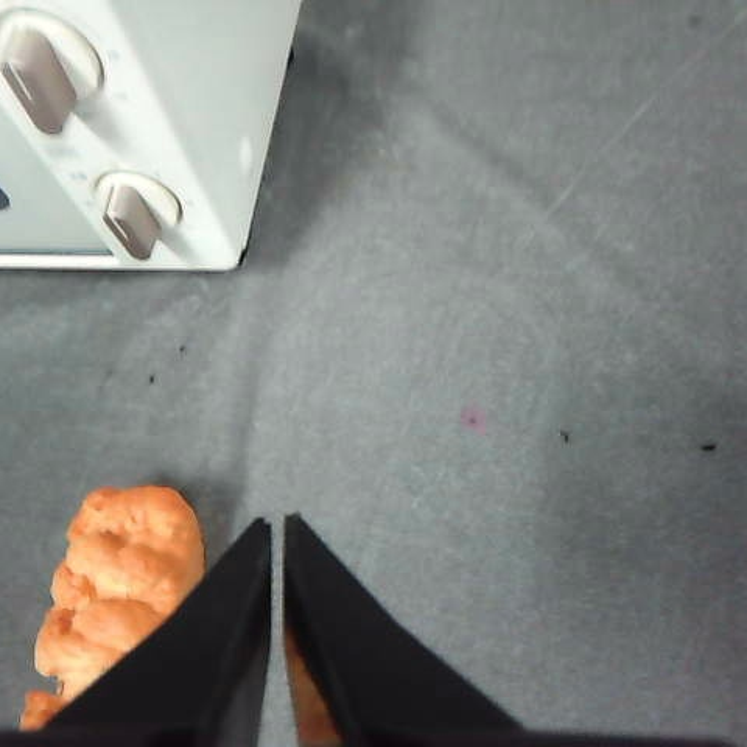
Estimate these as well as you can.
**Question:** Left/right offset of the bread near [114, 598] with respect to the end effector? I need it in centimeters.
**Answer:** left by 6.0

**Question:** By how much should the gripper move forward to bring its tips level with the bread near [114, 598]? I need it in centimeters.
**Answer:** 11.1

